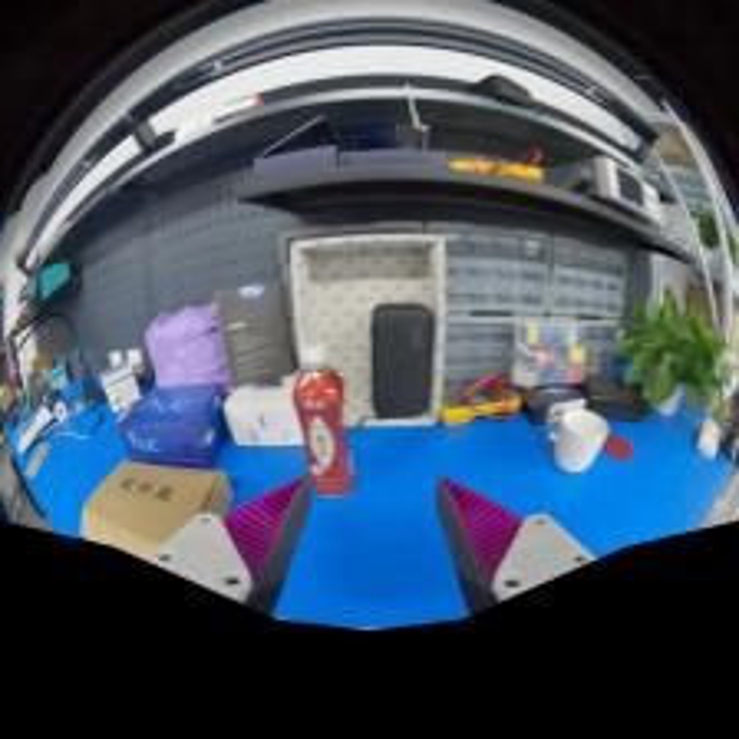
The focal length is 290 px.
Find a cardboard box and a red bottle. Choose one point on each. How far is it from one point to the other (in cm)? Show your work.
Cardboard box: pixel (153, 503), depth: about 26.5 cm
Red bottle: pixel (321, 427), depth: about 33.5 cm
Gap across the image: about 25.7 cm
Depth gap = 33.5 - 26.5 = 7.0 cm
Total distance = sqrt(gap across the image^2 + depth gap^2) = sqrt(25.7^2 + 7.0^2) = 26.6 cm
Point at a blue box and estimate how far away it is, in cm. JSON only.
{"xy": [176, 427], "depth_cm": 38.2}
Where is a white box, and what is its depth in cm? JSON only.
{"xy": [265, 414], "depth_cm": 48.7}
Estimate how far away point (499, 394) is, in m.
0.549
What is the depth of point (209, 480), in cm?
32.9
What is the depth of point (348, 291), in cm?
53.4
